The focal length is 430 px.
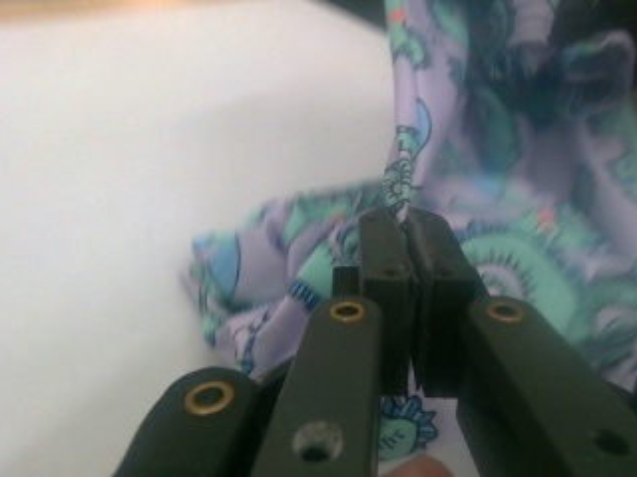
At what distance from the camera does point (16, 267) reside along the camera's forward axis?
18.8 centimetres

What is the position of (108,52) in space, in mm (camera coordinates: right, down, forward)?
(-156, -139, 335)

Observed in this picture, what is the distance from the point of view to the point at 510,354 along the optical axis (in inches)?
2.42

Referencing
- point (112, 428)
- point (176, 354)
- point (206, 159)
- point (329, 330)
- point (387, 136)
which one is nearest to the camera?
point (329, 330)

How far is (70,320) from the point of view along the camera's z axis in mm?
175

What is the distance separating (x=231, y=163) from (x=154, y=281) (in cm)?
9.3

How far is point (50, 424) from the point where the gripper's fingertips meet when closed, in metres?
0.127

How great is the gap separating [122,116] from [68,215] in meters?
0.090

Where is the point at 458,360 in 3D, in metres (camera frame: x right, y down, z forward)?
(0.027, 0.024, 0.081)

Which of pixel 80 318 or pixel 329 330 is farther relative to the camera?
pixel 80 318

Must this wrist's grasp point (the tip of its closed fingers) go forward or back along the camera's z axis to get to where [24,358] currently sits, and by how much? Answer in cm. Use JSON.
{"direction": "forward", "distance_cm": 5.1}

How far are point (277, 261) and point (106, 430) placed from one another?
86mm

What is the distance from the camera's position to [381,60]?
1.407 feet

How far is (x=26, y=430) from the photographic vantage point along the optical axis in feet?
0.476

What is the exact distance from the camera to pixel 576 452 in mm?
45

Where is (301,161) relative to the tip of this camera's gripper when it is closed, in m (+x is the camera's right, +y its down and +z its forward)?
(-0.029, -0.050, 0.164)

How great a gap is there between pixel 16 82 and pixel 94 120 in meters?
0.062

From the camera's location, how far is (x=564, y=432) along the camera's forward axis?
0.156 feet

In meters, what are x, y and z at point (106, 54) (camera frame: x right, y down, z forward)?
(-0.155, -0.136, 0.330)

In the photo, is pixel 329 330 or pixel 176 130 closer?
pixel 329 330

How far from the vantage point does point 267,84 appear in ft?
1.120

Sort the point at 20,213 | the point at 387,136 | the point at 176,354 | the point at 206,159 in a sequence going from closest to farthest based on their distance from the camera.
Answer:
the point at 176,354, the point at 20,213, the point at 206,159, the point at 387,136

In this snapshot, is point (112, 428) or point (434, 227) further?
point (112, 428)

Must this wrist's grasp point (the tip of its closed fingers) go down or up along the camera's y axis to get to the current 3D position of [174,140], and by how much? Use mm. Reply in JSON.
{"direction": "up", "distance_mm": 61}

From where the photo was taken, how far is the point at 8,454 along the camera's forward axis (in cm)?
14.0

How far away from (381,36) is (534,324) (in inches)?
18.93

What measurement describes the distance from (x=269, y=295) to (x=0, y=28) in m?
0.305
